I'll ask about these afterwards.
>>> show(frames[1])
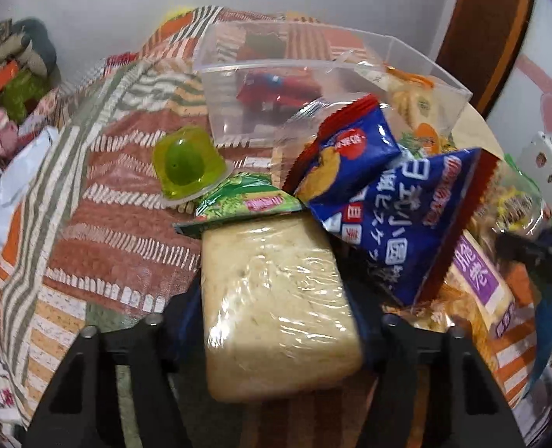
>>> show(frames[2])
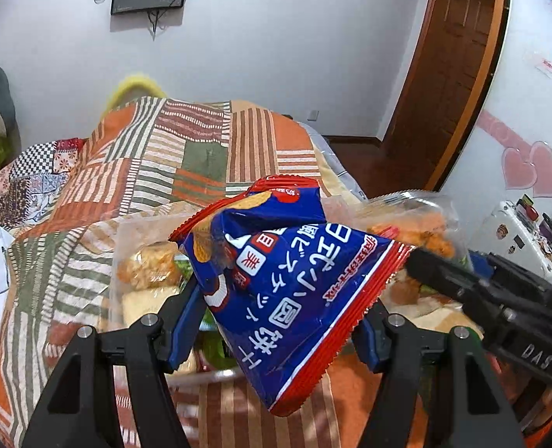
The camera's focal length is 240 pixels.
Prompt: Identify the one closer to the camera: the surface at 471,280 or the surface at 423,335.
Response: the surface at 423,335

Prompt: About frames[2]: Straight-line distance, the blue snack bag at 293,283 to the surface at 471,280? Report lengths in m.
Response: Estimated: 0.095 m.

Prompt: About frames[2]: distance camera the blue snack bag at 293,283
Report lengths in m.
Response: Estimated at 0.076 m.

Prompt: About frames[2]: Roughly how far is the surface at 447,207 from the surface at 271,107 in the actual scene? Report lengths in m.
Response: They're about 1.624 m apart.

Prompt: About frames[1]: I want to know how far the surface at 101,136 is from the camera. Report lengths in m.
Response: 0.187 m from the camera.

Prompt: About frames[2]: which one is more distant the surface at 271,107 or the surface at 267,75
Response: The surface at 271,107 is more distant.

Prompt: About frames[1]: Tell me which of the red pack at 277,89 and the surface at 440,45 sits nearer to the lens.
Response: Closer: the red pack at 277,89

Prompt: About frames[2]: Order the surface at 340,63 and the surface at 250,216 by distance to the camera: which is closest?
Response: That would be the surface at 250,216.

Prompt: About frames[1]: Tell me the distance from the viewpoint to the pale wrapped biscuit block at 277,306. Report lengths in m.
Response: The camera is 0.081 m from the pale wrapped biscuit block at 277,306.

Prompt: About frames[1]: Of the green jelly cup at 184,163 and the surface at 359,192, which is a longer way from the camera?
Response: I'd go with the green jelly cup at 184,163.

